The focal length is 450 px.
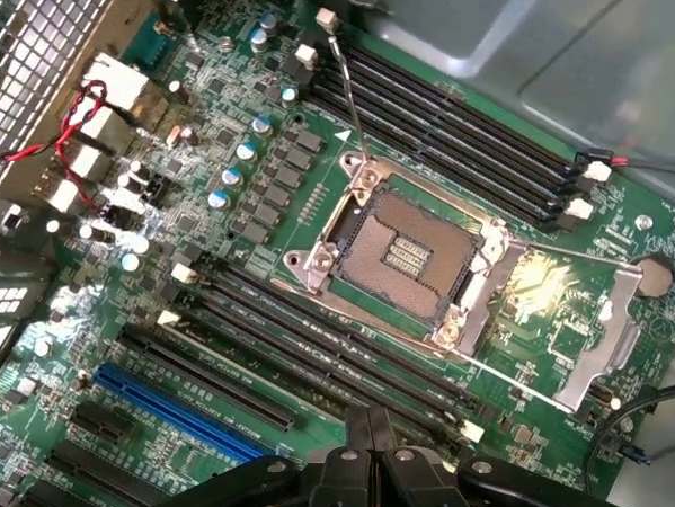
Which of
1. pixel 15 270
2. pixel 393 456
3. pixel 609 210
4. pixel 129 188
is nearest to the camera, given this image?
pixel 393 456

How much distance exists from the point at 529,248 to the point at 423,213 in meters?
0.052

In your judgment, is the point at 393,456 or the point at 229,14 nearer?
the point at 393,456

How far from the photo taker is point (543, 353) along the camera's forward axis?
219 millimetres

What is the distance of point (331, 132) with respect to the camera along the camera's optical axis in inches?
8.71

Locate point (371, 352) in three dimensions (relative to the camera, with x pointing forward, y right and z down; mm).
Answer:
(208, 16, 46)

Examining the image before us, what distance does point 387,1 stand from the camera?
0.673 feet

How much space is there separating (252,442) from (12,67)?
0.588 ft

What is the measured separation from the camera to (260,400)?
0.661 ft

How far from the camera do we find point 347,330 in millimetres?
213

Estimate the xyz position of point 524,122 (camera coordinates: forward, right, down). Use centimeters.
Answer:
(22.6, 9.5, -6.7)

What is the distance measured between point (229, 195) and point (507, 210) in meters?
0.138

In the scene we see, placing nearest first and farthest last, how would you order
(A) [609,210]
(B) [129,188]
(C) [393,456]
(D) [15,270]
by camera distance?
1. (C) [393,456]
2. (D) [15,270]
3. (B) [129,188]
4. (A) [609,210]

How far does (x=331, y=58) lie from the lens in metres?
0.218

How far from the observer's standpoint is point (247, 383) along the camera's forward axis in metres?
0.211

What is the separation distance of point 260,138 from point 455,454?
0.574 feet

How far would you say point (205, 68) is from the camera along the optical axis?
0.722 feet

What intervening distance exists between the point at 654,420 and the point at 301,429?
18.2 cm

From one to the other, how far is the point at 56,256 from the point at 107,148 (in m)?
0.058

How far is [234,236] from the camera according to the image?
0.705 ft

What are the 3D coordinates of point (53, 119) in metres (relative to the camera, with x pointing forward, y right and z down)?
(0.184, -0.120, -0.056)

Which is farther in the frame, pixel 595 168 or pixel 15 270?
pixel 595 168

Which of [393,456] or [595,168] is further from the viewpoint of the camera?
[595,168]
